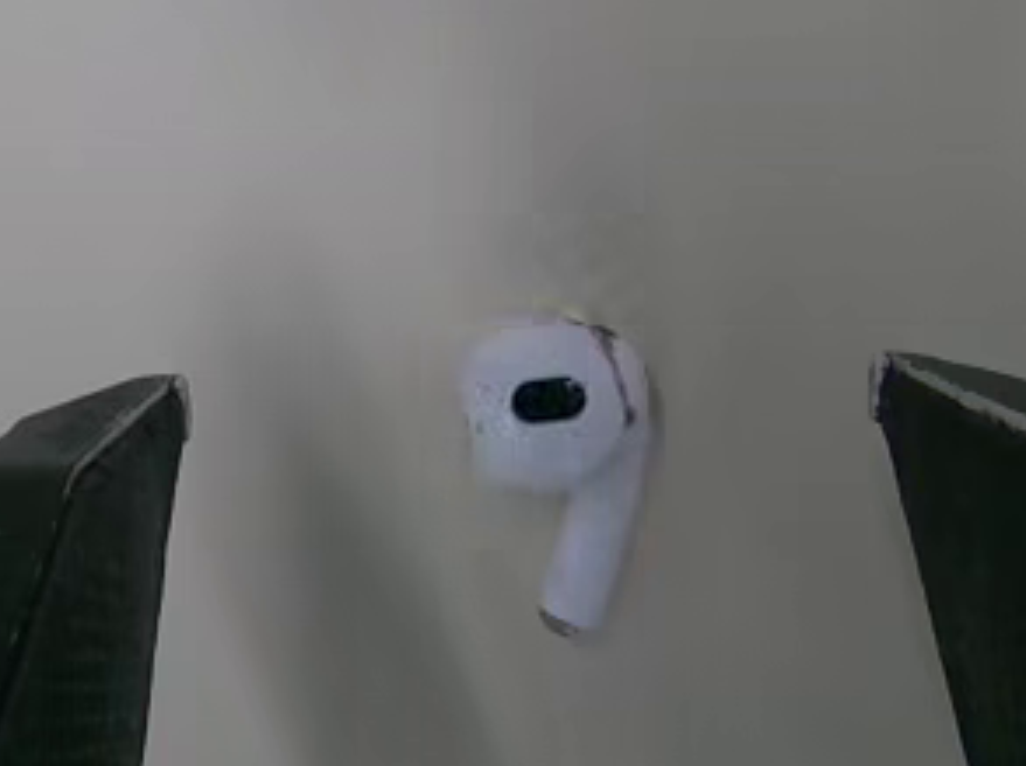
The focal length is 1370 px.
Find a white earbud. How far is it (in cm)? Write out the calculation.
Pixel: (555, 389)
Opposite edges: (481, 475), (642, 475)
Span in the image = 642 - 481 = 161 px
Real span ≈ 1.5 cm
Distance = focal length · real span / span in the image = 1370 · 1.5 / 161 = 12.8 cm
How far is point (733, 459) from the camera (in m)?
0.12
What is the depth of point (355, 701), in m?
0.13
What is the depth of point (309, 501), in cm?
12.6
